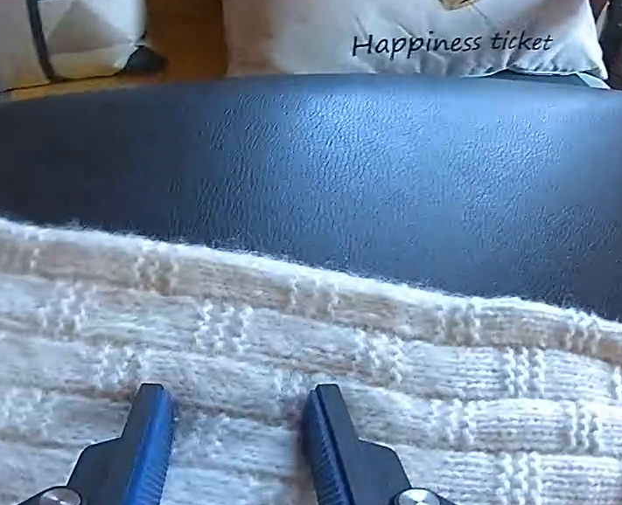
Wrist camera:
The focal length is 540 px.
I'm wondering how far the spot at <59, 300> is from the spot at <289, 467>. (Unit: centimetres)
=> 8.0
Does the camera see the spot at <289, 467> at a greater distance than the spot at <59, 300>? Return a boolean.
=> false
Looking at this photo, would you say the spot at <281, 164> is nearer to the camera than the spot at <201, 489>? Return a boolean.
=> false
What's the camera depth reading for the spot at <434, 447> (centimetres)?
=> 12.9
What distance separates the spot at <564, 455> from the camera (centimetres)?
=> 12.6
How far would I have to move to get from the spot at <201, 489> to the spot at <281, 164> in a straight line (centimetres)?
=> 11.9
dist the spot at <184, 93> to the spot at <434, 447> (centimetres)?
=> 17.2
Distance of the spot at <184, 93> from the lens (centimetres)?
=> 22.0
